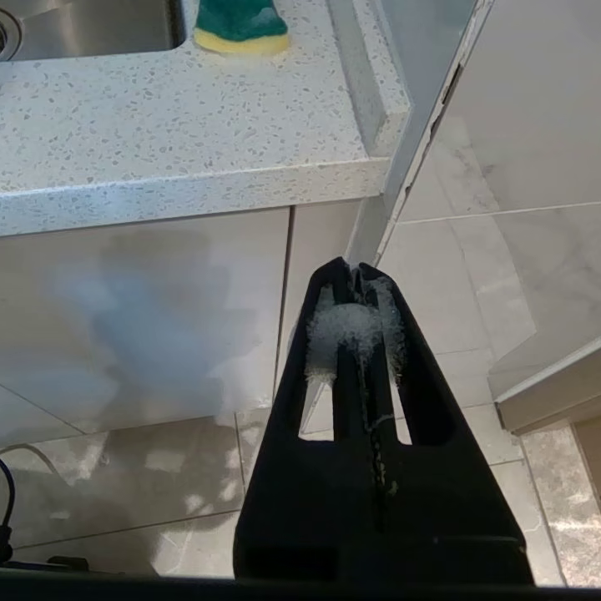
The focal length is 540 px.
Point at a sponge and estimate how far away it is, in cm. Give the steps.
Location: (241, 27)
Opposite edges: (194, 27), (286, 27)
Span in pixels = 286 - 194 = 92 px
True span ~ 5.4 cm
Depth = focal length * true span / span in pixels = 540 * 5.4 / 92 = 31.7 cm
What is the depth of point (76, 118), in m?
0.302
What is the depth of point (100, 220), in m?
0.307
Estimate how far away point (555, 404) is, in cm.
82.0
